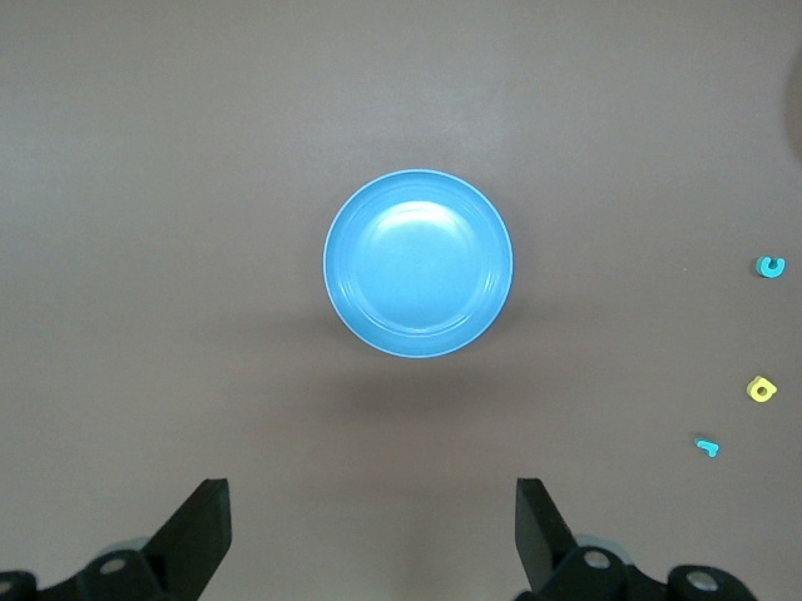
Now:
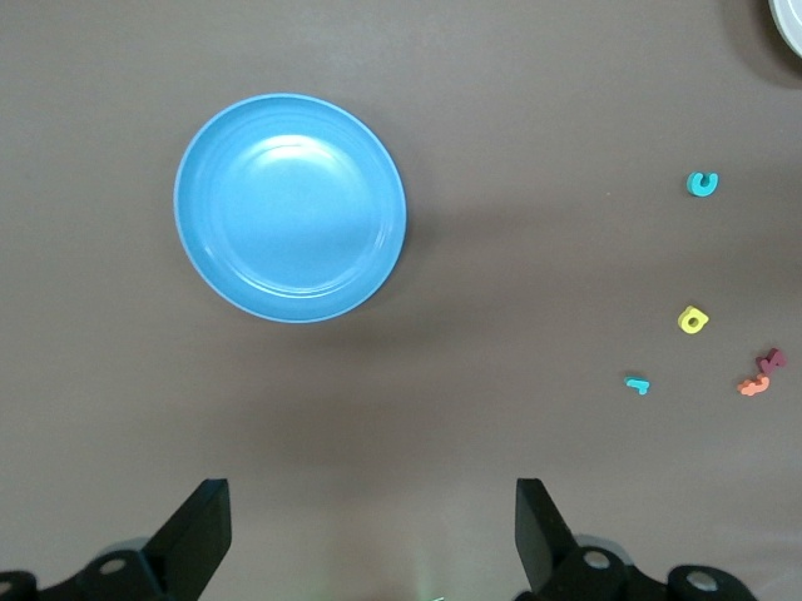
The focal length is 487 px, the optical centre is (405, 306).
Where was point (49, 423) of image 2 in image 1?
[179, 427]
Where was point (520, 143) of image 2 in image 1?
[610, 221]
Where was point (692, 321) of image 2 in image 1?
[761, 390]
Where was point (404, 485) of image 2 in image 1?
[479, 521]
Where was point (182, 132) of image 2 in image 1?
[335, 193]
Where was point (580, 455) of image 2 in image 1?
[649, 511]
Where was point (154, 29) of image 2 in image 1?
[328, 116]
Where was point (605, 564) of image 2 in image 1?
on the gripper
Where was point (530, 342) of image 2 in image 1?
[608, 395]
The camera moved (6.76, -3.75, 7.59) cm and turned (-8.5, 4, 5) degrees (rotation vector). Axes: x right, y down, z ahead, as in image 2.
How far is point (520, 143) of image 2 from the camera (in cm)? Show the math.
Match in image 1: (610, 221)
Lens distortion: small
With the camera's turn undone = (610, 221) rotated by (8.5, -4, -5) degrees = (567, 131)
Disparity in x = 567 − 520 = 47 px
Pixels from centre = 567 − 405 = 162 px
Depth = (focal length × move right − pixels from centre × move ahead) / disparity = (487 × 6.76 − 162 × 7.59) / 47 = (3292.12 − 1229.58) / 47 = 2062.54 / 47 = 43.9 cm
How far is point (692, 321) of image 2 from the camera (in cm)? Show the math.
Match in image 1: (761, 390)
Lens distortion: small
With the camera's turn undone = (761, 390) rotated by (8.5, -4, -5) degrees = (711, 287)
Disparity in y = 287 − 321 = -34 px
Pixels from centre = 287 − 306 = -19 px
Depth = (focal length × move down − pixels from centre × move ahead) / disparity = (487 × (-3.75) − (-19) × 7.59) / (-34) = (-1826.25 − (-144.21)) / (-34) = -1682.04 / (-34) = 49.5 cm
